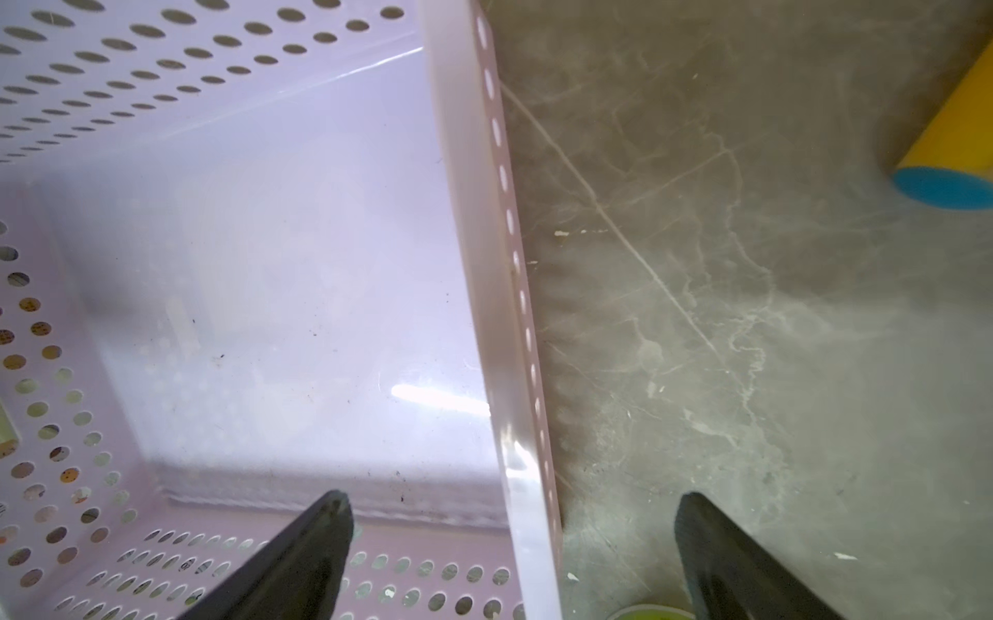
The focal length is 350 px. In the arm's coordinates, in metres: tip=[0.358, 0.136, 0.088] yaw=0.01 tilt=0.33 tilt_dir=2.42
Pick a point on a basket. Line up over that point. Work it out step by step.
Basket: pixel (267, 328)
Going straight down, the gripper lands at: (549, 380)
Error right in the image ≈ -0.170 m
Error up in the image ≈ 0.013 m
Image right, in the arm's axes = (cos(yaw), sin(yaw)) = (cos(0.01), sin(0.01)) = (1.000, 0.010)
Image up, in the arm's axes = (-sin(yaw), cos(yaw)) = (-0.010, 1.000)
Move = error right × image right + error up × image up = -0.170 × (1.000, 0.010) + 0.013 × (-0.010, 1.000) = (-0.170, 0.011) m
Goal = tip + move = (0.358, 0.136) + (-0.170, 0.011) = (0.188, 0.147) m
Length of the move = √((-0.170)² + 0.011²) = 0.170 m
Lined up to begin with (within 0.02 m)? 0.170 ≥ 0.02, so no
